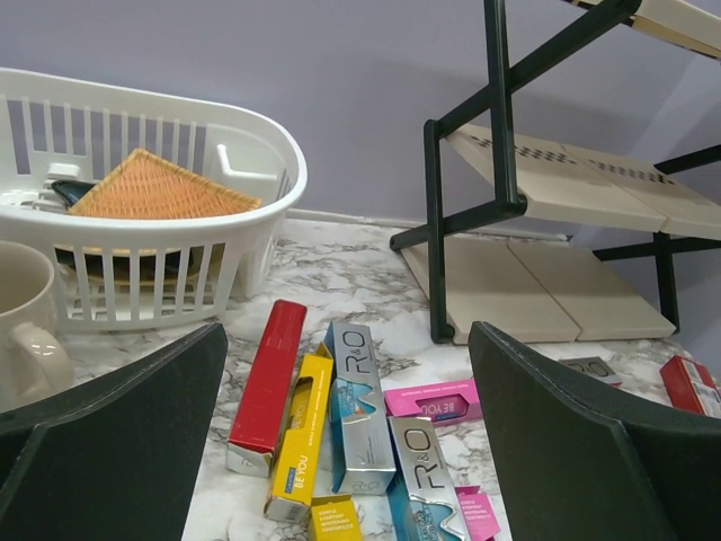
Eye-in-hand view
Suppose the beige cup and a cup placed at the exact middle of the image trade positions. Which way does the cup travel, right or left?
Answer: left
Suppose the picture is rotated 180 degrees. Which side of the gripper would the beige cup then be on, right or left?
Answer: right
